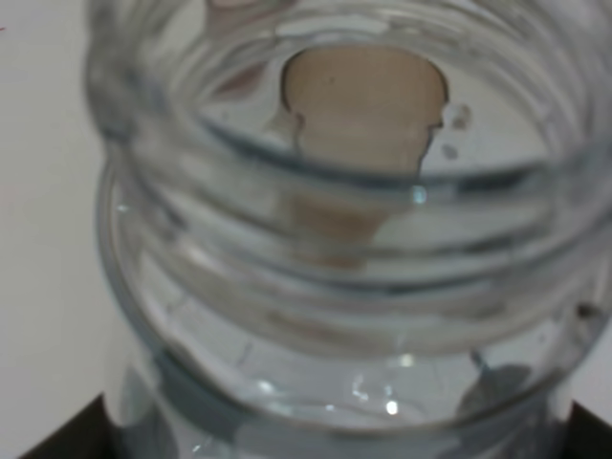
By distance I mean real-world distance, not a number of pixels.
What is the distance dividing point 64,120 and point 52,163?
26mm

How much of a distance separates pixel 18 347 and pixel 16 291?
28mm

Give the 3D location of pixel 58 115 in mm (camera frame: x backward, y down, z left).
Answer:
(-318, -62, 135)

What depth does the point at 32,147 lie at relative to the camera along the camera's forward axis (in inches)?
12.25

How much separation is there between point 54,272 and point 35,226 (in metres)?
0.027

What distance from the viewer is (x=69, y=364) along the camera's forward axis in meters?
0.276

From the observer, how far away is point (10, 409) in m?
0.266

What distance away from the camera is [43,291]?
0.287 metres

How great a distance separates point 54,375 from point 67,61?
17.2cm

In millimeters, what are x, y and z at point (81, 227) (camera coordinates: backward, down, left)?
(-299, -2, 115)

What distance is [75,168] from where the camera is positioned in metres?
0.308

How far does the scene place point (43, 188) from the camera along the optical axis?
304mm

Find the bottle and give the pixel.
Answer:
[335, 240]

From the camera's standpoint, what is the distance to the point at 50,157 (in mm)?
310

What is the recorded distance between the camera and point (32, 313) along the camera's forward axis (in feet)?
0.927
